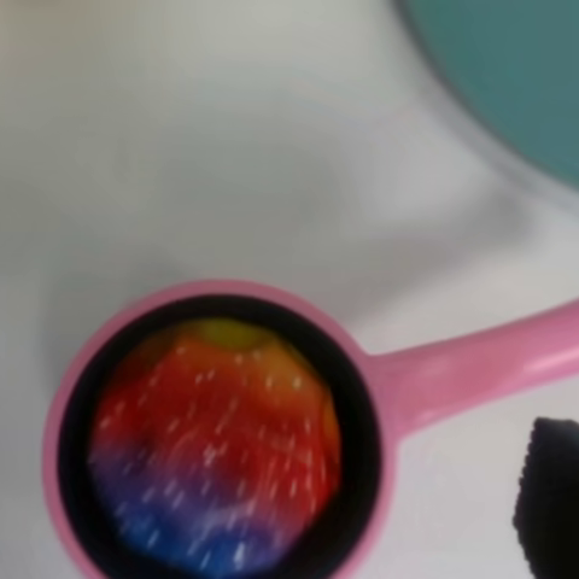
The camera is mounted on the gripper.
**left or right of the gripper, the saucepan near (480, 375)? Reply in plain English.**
Relative to my fingers, the saucepan near (480, 375) is on my right.

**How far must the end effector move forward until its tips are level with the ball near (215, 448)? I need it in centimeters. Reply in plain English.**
Moving straight along its axis, the tool tip reaches the level of the ball near (215, 448) after 4 cm.

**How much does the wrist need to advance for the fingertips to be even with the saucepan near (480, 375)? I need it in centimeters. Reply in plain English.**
Moving straight along its axis, the tool tip reaches the level of the saucepan near (480, 375) after 5 cm.

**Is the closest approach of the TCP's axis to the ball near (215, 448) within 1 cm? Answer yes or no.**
no

